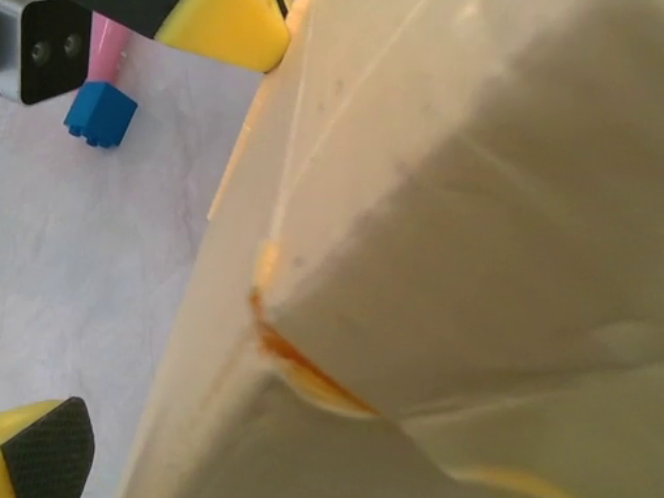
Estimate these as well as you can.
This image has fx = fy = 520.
What is the distance between the camera and the spot at (x=89, y=451)? Roughly is fine. Tell me briefly.
Answer:
4 inches, roughly.
Depth estimate for the spot at (x=56, y=212), please. Roughly is fine. Tell me briefly.
Answer:
Depth: 16 inches.
am i right that the spot at (x=101, y=222) is further from camera than the spot at (x=72, y=435)
Answer yes or no.
Answer:
yes
What is the Euclidean distance between the spot at (x=15, y=8) and the spot at (x=72, y=435)? Roughly is fine. Tell me briefly.
Answer:
Around 6 inches.
